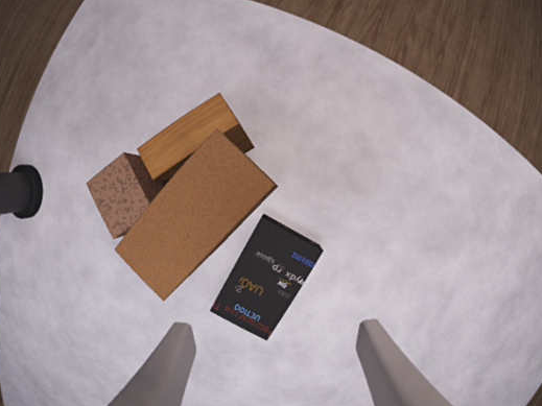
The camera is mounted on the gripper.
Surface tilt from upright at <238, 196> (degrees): 90 degrees
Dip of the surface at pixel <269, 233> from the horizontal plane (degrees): 0 degrees
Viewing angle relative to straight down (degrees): 4 degrees
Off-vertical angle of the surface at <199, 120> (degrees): 90 degrees
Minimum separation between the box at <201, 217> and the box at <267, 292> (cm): 1.0 cm
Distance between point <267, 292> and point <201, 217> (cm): 18.3 cm
